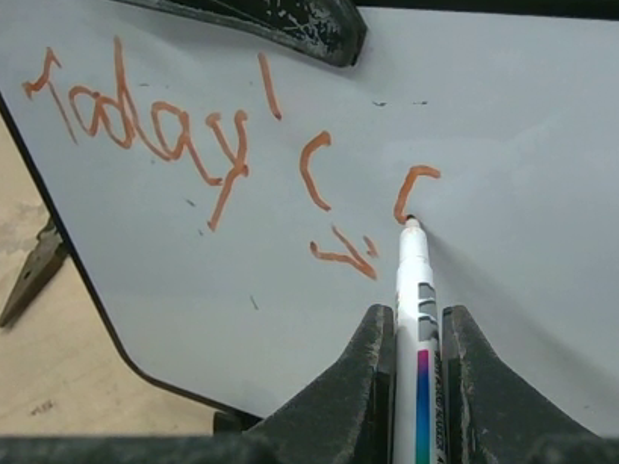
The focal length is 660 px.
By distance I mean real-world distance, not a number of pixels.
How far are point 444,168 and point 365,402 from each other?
95mm

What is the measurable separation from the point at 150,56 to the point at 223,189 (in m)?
0.049

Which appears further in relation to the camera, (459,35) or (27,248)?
(27,248)

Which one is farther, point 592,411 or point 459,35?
point 592,411

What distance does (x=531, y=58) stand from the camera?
14.8cm

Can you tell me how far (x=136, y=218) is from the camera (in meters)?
0.279

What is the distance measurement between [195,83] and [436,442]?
149 mm

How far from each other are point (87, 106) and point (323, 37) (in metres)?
0.118

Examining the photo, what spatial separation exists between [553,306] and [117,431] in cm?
27.5

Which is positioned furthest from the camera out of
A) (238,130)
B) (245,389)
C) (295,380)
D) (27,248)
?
(27,248)

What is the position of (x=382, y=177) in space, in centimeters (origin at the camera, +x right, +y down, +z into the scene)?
(2.2, -1.6, 19.5)

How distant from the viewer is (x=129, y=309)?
1.079 feet

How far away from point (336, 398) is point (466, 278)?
0.342 ft

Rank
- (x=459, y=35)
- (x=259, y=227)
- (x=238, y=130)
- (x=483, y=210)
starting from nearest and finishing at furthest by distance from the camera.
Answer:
1. (x=459, y=35)
2. (x=483, y=210)
3. (x=238, y=130)
4. (x=259, y=227)

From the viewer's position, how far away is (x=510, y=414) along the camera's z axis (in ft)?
0.298

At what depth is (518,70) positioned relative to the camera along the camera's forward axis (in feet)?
0.498

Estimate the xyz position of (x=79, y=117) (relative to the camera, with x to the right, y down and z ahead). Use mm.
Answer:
(-83, -42, 261)

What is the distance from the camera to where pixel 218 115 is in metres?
0.219

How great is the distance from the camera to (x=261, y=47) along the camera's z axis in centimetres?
19.2

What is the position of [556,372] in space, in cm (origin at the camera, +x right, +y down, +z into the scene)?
(7.9, 4.5, 19.9)

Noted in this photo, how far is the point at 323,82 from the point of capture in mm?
188

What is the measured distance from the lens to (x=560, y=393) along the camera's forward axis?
204mm
